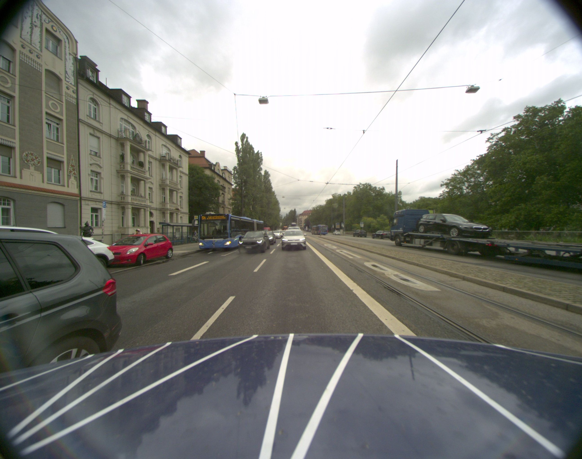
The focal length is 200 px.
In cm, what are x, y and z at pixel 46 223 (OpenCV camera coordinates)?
(-2041, -73, 1701)

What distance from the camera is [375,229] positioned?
46.1 metres

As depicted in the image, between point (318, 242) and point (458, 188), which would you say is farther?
point (458, 188)

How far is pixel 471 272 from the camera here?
6.73 m

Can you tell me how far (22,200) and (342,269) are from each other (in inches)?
942

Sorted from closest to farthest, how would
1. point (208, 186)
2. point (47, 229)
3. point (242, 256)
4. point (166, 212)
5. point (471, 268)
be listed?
1. point (471, 268)
2. point (242, 256)
3. point (47, 229)
4. point (166, 212)
5. point (208, 186)

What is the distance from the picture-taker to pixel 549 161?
34.5 metres

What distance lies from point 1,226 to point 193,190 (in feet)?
108

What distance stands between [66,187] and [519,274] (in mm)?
31038

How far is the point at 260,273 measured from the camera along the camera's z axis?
25.5 feet

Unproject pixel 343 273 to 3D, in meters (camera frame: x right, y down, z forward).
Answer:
(1.86, 1.50, 7.41)

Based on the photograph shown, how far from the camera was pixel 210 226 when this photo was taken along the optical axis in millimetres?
15545

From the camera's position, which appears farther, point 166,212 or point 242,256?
point 166,212

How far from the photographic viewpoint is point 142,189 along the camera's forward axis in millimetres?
27866

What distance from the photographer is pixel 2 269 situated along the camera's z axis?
1.57 meters

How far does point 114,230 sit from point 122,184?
18.7ft

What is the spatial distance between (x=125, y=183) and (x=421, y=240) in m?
30.8

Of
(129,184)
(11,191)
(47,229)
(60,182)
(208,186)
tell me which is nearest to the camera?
(11,191)

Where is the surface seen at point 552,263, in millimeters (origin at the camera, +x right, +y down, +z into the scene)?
(9788, 1181, 7680)

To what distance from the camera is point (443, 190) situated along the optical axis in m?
56.1

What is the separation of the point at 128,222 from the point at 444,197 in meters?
68.5

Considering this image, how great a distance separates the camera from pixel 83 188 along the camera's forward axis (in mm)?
20028

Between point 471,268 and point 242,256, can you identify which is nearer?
point 471,268
